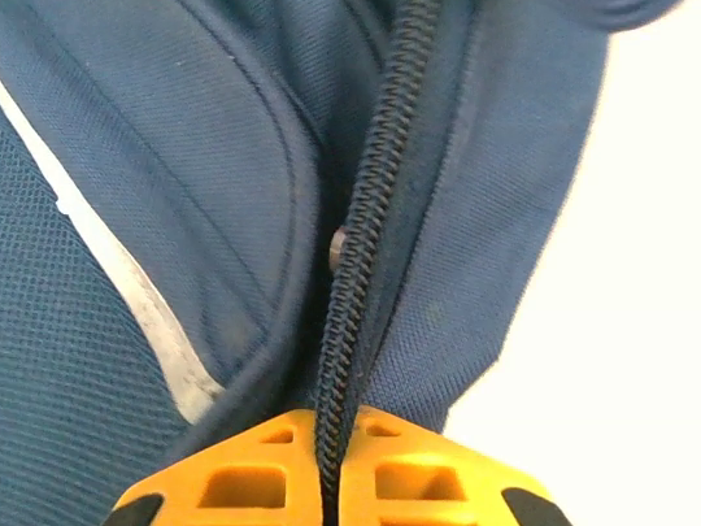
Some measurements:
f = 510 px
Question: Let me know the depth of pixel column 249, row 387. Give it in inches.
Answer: 3.9

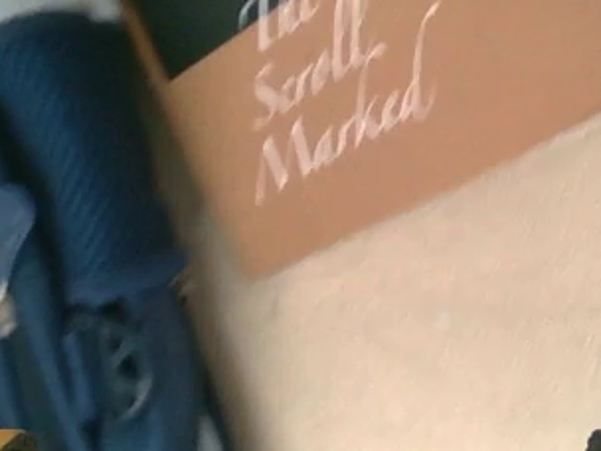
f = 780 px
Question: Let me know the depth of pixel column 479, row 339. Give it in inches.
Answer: 8.1

